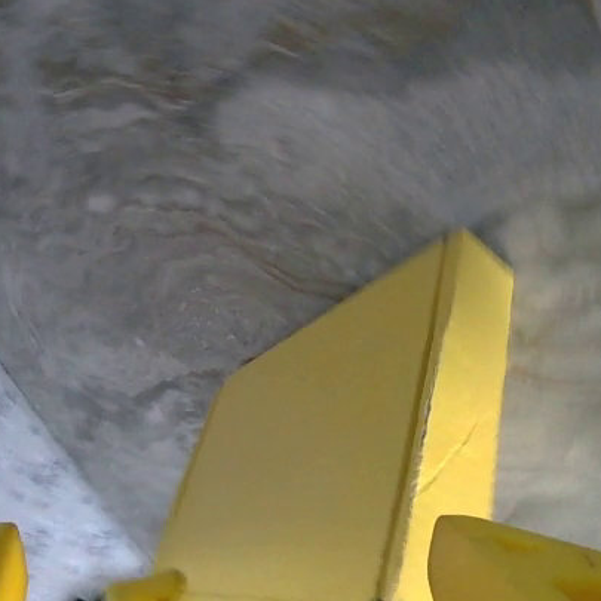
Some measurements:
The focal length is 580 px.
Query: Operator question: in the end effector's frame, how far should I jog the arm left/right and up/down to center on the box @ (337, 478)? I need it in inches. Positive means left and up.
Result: -1.6, -2.4
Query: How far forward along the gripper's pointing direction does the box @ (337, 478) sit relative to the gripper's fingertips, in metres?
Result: 0.090
